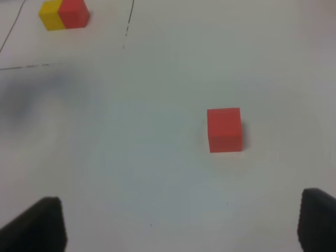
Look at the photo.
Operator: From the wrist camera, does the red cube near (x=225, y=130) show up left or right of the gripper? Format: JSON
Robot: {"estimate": "right"}
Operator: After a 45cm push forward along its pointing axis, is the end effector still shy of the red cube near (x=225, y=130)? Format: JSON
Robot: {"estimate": false}
